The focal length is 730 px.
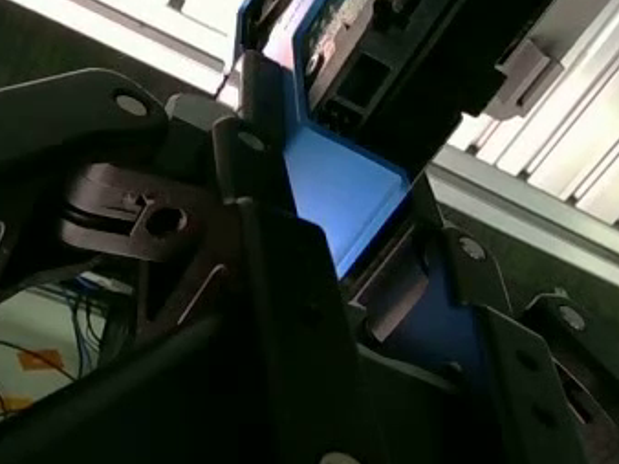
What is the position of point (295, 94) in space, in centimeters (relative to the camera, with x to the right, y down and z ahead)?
(-0.3, -2.6, 13.6)

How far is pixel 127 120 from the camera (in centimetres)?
10.2

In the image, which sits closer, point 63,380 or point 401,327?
point 401,327

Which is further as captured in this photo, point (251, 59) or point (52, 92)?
point (251, 59)

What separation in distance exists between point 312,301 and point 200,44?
34.1 cm

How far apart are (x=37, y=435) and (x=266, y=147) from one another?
64 mm

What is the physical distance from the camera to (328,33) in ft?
0.47

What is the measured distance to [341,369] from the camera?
79 millimetres

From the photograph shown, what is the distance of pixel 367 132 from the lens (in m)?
0.13

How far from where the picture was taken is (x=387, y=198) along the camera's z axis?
133 millimetres

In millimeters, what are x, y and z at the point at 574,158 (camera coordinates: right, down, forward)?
(163, -46, 454)

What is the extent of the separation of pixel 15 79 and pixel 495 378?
132.6 centimetres

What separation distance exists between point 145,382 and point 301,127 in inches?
2.54

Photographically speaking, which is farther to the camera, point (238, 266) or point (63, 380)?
point (63, 380)

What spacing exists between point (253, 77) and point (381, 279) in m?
0.05

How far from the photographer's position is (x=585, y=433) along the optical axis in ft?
0.37

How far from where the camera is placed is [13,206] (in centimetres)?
8.8

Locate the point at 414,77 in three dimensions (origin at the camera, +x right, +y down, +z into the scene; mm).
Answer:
(18, -26, 123)

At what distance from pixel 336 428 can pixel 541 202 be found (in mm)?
428

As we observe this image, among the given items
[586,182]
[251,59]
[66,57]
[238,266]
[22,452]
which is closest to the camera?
[22,452]

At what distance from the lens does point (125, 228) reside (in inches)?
4.20

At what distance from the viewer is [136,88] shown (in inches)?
4.33

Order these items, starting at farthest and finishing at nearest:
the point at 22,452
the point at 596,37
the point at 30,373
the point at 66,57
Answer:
1. the point at 30,373
2. the point at 66,57
3. the point at 596,37
4. the point at 22,452
